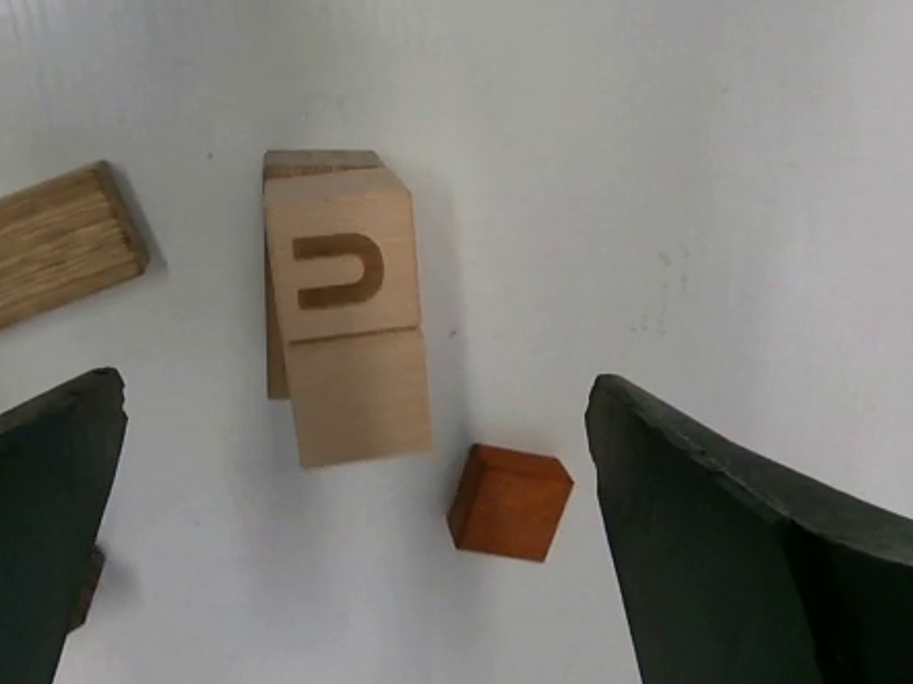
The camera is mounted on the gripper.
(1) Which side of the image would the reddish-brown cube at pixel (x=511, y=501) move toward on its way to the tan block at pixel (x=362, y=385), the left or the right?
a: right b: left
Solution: b
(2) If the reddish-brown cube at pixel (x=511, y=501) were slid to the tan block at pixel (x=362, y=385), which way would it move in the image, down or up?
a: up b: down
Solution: a
